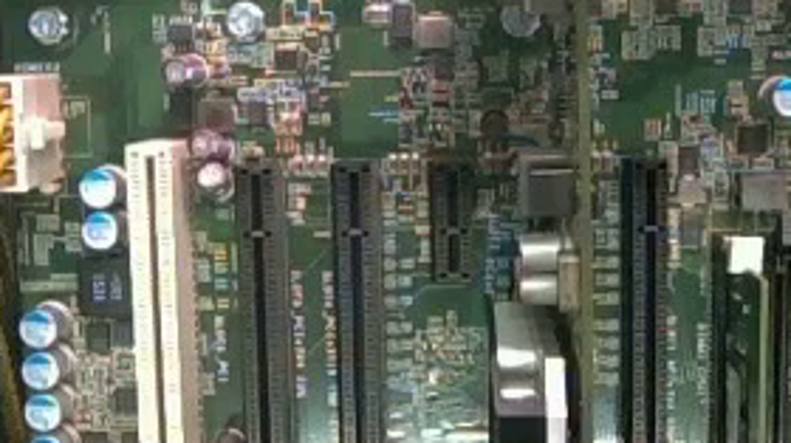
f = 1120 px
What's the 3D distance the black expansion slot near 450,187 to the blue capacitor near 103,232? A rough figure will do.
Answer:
7cm
